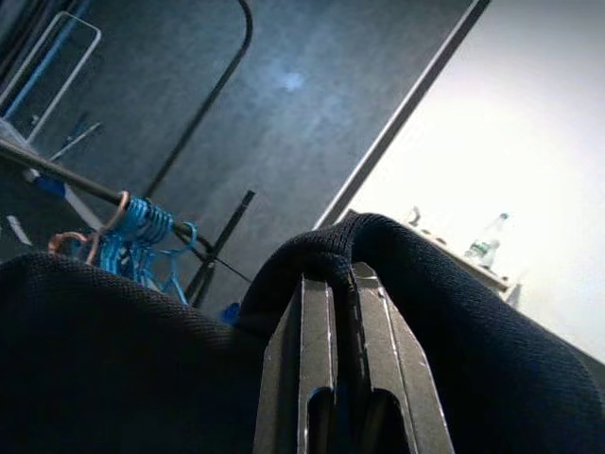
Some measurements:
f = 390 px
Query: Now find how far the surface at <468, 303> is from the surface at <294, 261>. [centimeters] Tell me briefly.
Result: ~4.4 centimetres
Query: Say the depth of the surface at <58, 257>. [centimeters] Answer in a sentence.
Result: I'd say 11.4 centimetres.
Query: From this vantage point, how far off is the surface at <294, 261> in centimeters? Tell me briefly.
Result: Somewhere near 9.6 centimetres.
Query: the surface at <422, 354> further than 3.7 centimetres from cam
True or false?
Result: true
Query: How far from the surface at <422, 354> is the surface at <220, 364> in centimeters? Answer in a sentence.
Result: It comes to 5.7 centimetres.
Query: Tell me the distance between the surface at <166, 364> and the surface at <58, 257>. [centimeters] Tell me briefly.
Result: ~4.7 centimetres
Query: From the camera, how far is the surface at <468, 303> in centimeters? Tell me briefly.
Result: Roughly 9.4 centimetres from the viewpoint.
